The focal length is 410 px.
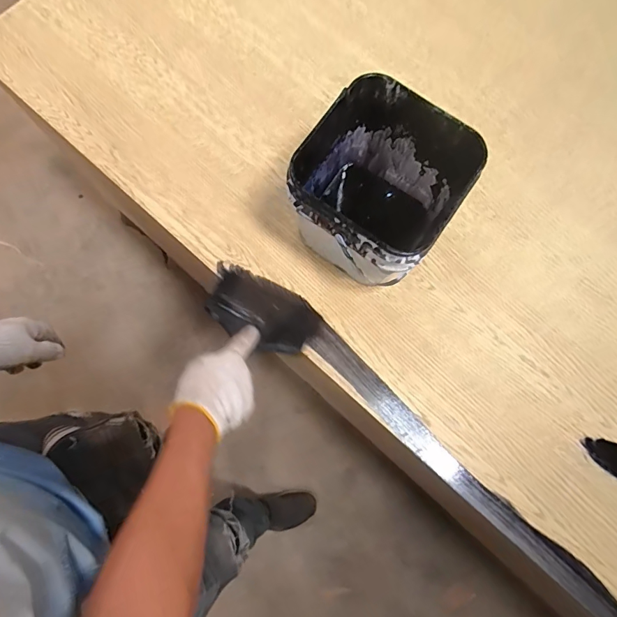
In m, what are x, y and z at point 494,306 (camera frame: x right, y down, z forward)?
(0.308, -0.003, 0.685)

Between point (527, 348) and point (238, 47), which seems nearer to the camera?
point (527, 348)

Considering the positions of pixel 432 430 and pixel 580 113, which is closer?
pixel 432 430

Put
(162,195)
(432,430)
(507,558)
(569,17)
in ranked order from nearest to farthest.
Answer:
1. (432,430)
2. (162,195)
3. (569,17)
4. (507,558)

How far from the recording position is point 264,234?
0.699 m

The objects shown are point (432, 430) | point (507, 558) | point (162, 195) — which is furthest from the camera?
point (507, 558)

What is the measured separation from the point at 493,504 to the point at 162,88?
2.898 ft

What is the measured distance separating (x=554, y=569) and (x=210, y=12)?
1094 mm

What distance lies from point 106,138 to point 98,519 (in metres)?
0.602

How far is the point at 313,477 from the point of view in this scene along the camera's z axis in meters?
1.235

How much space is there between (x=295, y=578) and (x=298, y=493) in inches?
9.75

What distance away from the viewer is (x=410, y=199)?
2.265 ft

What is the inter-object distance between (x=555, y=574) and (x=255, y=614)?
35.79 inches

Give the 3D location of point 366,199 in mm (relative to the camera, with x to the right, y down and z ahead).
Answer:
(98, -185, 705)

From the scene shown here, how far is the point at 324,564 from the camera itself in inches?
47.26

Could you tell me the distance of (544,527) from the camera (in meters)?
0.607

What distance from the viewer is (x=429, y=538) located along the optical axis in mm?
1195

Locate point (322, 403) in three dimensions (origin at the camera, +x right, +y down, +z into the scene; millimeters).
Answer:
(39, 272, 1191)

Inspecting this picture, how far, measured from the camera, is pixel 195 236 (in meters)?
0.693

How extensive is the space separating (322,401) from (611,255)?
0.768 metres

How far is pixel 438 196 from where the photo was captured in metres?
0.648

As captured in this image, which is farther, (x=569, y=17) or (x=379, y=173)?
(x=569, y=17)

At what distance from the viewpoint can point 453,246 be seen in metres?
0.700
